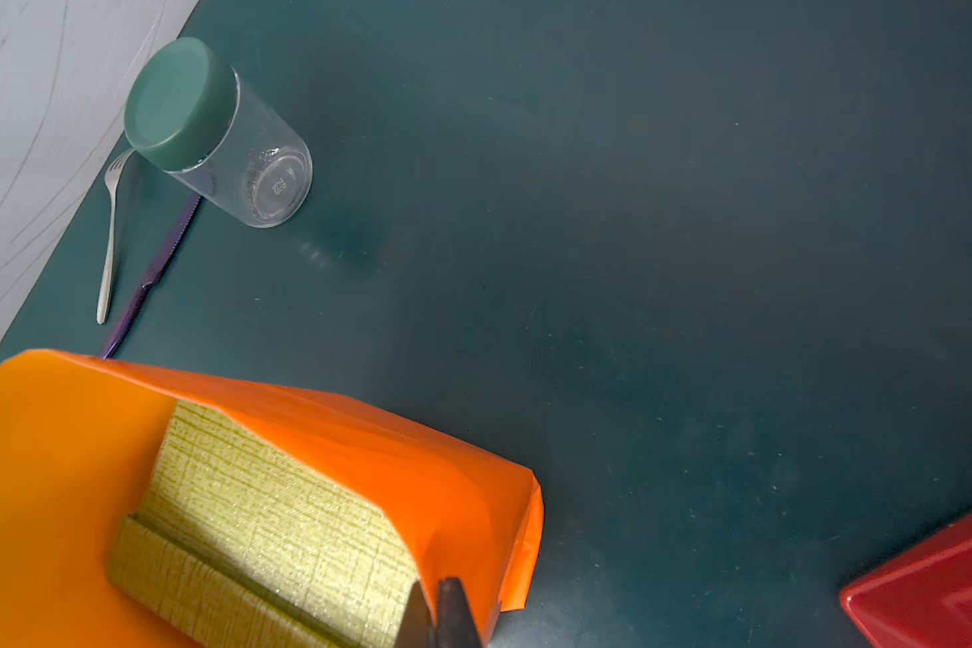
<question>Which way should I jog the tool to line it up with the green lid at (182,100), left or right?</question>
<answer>left</answer>
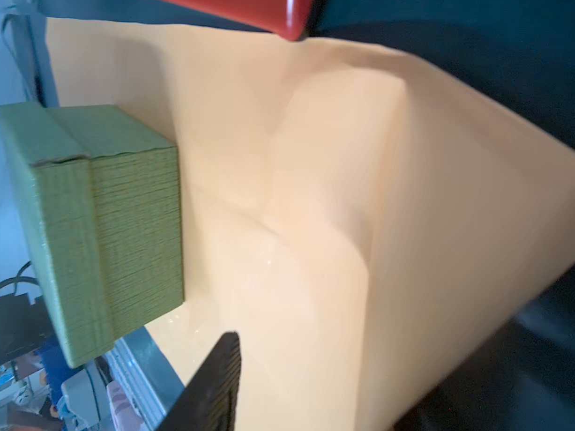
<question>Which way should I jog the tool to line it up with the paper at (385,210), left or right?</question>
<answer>right</answer>
